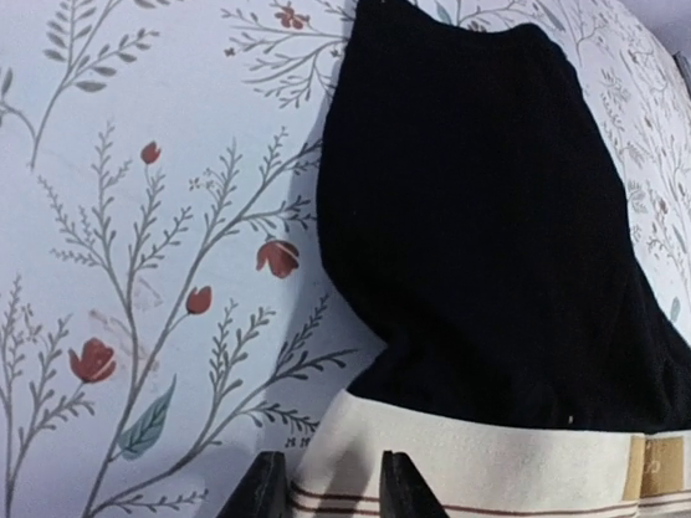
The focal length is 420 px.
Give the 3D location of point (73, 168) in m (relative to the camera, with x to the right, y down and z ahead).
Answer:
(-0.074, -0.025, 0.098)

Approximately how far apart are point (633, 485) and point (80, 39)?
0.777ft

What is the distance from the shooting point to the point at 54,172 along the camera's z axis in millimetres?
95

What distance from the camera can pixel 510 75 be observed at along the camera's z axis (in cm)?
16.9

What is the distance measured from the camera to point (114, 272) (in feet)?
0.313

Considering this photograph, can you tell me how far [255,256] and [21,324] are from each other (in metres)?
0.065

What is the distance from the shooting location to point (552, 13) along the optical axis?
0.247 metres

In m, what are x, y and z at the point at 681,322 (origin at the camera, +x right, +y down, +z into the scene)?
(0.201, 0.038, 0.196)

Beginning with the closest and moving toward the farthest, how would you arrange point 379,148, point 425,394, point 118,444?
1. point 118,444
2. point 425,394
3. point 379,148

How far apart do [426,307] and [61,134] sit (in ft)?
0.382

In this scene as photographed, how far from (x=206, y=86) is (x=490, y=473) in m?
0.141

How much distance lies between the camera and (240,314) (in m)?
0.105

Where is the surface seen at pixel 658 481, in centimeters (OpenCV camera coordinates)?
(11.5, 8.1, 11.2)

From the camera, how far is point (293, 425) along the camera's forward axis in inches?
4.01

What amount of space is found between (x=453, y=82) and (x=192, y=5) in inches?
4.14

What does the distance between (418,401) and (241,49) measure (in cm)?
12.6

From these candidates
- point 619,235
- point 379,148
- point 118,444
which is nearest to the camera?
point 118,444

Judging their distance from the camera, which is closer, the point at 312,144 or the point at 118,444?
the point at 118,444

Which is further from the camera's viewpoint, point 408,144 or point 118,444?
point 408,144

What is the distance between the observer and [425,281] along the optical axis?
12.1 centimetres

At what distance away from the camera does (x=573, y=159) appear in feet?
0.544

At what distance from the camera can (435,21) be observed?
172 mm

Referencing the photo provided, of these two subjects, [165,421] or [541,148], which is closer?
[165,421]
